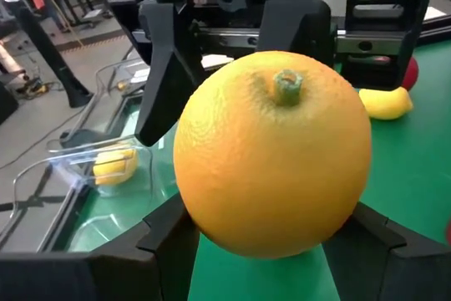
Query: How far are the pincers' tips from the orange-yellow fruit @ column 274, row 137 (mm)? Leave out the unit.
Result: 53
